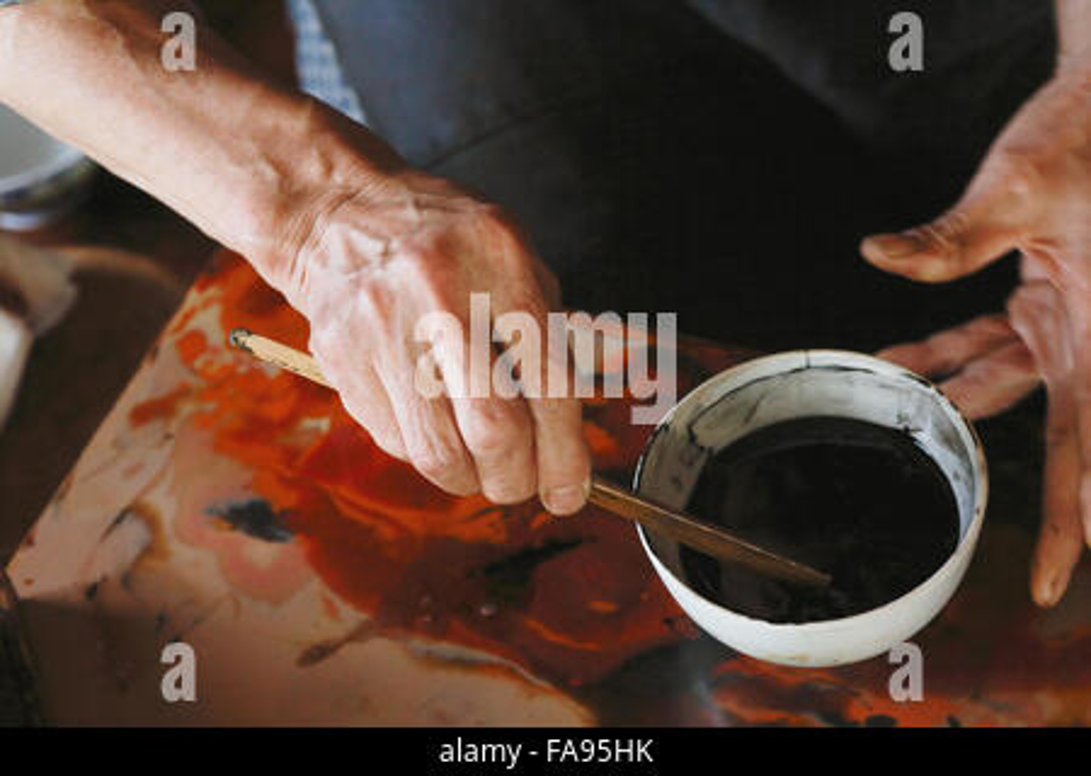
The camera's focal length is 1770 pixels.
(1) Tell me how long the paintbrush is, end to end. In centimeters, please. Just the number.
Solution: 22.0
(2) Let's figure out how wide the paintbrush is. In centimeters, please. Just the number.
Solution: 0.8
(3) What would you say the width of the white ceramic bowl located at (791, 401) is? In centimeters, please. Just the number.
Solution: 11.8
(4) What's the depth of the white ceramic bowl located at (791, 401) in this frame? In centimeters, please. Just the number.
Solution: 63.9
